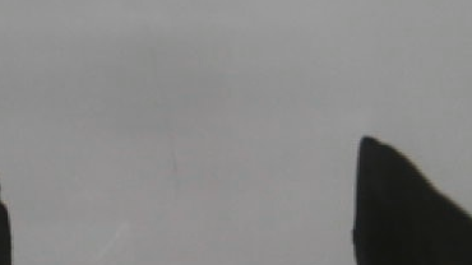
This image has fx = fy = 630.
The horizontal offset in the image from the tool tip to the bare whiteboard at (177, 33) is 2 mm to the left.
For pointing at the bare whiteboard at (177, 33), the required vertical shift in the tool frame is down.
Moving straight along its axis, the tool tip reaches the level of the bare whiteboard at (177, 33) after 217 mm.
